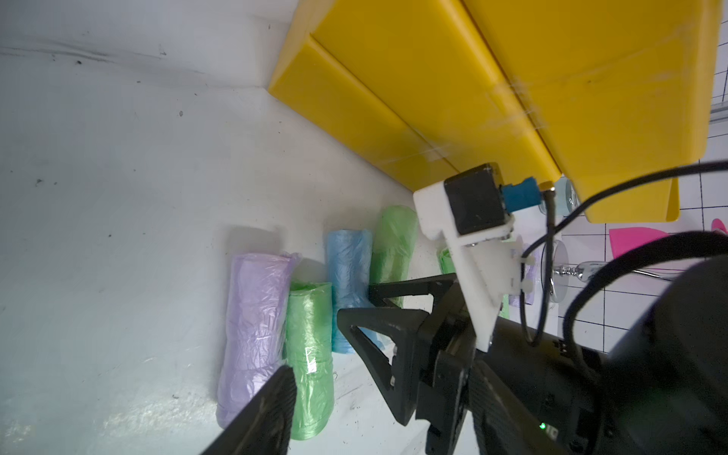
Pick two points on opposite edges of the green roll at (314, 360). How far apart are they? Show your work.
Actual span ≈ 3.5 cm
Edge pixels: (287, 361), (332, 360)
Span in the image = √((332 - 287)² + (361 - 360)²) = 45 px
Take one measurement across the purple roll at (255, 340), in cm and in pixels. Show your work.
Actual span ≈ 3.6 cm
Edge pixels: (227, 337), (283, 343)
Span in the image = √((283 - 227)² + (343 - 337)²) = 56 px
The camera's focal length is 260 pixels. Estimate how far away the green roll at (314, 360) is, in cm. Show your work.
Distance from the camera = focal length × actual span / span in the image = 260 × 3.5 / 45 = 20.2 cm
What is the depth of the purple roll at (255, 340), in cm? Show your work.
Distance from the camera = focal length × actual span / span in the image = 260 × 3.6 / 56 = 16.7 cm
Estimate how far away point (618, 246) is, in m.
0.599
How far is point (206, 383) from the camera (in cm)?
17.1
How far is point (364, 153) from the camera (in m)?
0.242
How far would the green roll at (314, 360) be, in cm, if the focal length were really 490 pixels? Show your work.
Distance from the camera = focal length × actual span / span in the image = 490 × 3.5 / 45 = 38.1 cm
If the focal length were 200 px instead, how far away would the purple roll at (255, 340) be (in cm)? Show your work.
Distance from the camera = focal length × actual span / span in the image = 200 × 3.6 / 56 = 12.9 cm
